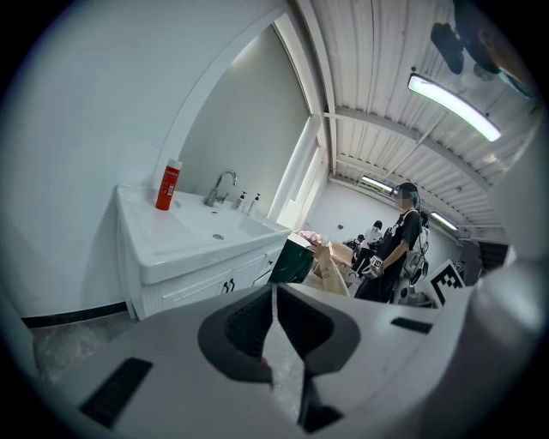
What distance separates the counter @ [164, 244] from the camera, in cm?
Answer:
The counter @ [164, 244] has a depth from the camera of 28.9 cm.
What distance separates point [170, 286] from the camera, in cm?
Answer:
Point [170, 286] has a depth from the camera of 25.9 cm.
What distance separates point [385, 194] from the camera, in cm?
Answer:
Point [385, 194] has a depth from the camera of 416.0 cm.
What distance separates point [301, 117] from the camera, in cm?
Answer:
Point [301, 117] has a depth from the camera of 170.6 cm.
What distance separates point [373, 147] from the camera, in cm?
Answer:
Point [373, 147] has a depth from the camera of 245.1 cm.
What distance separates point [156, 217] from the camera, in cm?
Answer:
Point [156, 217] has a depth from the camera of 37.6 cm.
